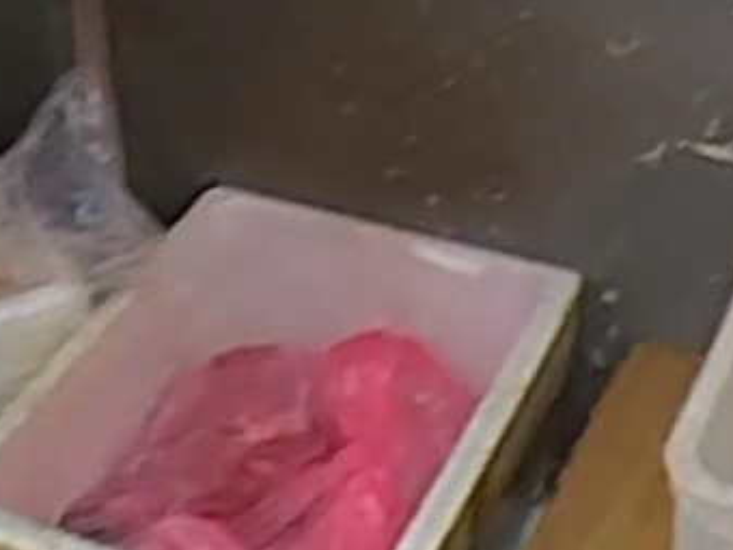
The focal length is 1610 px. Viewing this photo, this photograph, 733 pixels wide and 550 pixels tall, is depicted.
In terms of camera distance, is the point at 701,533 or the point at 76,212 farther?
the point at 76,212

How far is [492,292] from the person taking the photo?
5.757 feet

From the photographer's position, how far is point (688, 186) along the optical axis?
1.66 meters

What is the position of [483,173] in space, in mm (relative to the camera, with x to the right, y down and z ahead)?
(123, -107, 1720)

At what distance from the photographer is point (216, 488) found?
1682mm

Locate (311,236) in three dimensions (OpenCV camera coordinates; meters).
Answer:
(-0.061, -0.042, 1.764)

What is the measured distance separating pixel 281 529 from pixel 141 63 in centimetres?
49.9

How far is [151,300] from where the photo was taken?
1.68m

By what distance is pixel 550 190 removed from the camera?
1.70 metres

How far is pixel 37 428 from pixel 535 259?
1.839 feet

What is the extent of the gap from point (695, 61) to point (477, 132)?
0.24 m

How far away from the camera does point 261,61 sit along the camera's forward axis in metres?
1.73

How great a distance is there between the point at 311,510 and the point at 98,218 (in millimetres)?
379

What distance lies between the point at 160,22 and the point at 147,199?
0.625 ft

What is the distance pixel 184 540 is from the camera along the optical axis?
4.507 feet

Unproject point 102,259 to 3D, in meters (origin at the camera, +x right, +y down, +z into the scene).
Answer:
(-0.282, -0.016, 1.699)

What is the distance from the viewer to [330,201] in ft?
5.79

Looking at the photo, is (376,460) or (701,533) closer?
(701,533)

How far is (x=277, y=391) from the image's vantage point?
5.586 ft

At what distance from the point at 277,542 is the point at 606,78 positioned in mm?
574
